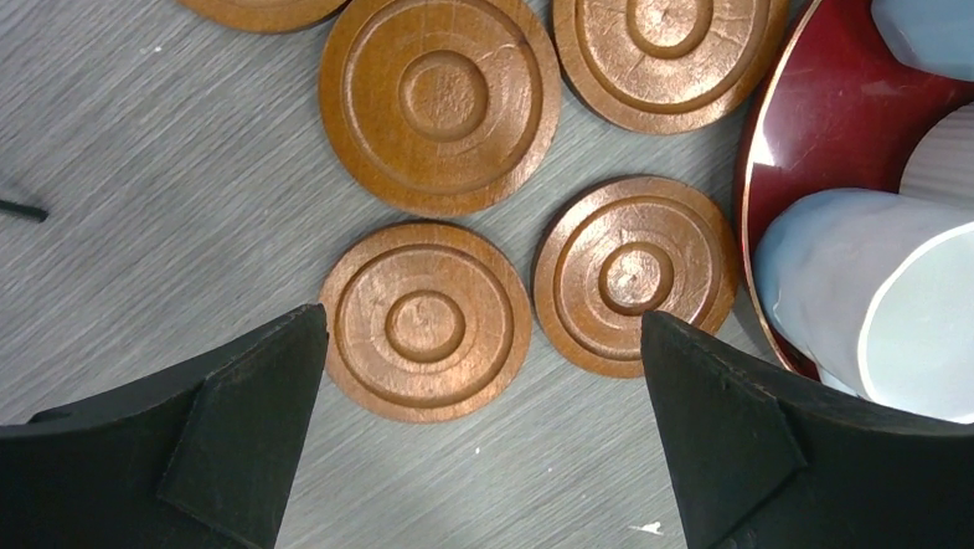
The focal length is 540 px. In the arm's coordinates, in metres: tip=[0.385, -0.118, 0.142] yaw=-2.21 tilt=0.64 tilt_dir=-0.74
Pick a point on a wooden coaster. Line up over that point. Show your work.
Wooden coaster: at (438, 71)
Where the gripper would land: (467, 235)
Gap right in the image ≈ -0.013 m
Gap up in the image ≈ 0.076 m
Image right, in the arm's axes = (cos(yaw), sin(yaw)) = (cos(-2.21), sin(-2.21)) = (-0.597, -0.803)
Image up, in the arm's axes = (-sin(yaw), cos(yaw)) = (0.803, -0.597)
Move = gap right * image right + gap up * image up = -0.013 * (-0.597, -0.803) + 0.076 * (0.803, -0.597) = (0.069, -0.035) m
Target = tip + move = (0.385, -0.118) + (0.069, -0.035) = (0.454, -0.153) m
Distance to move = sqrt(0.069^2 + (-0.035)^2) = 0.077 m
Lined up to begin with (within 0.02 m)? 0.077 >= 0.02, so no
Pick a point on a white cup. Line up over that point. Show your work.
White cup: at (887, 268)
Where the gripper would land: (467, 235)
Gap right in the image ≈ 0.155 m
Gap up in the image ≈ 0.002 m
Image right, in the arm's axes = (cos(yaw), sin(yaw)) = (cos(-2.21), sin(-2.21)) = (-0.597, -0.803)
Image up, in the arm's axes = (-sin(yaw), cos(yaw)) = (0.803, -0.597)
Move = gap right * image right + gap up * image up = 0.155 * (-0.597, -0.803) + 0.002 * (0.803, -0.597) = (-0.091, -0.126) m
Target = tip + move = (0.385, -0.118) + (-0.091, -0.126) = (0.294, -0.244) m
Distance to move = sqrt((-0.091)^2 + (-0.126)^2) = 0.155 m
Lined up to begin with (within 0.02 m)? 0.155 >= 0.02, so no
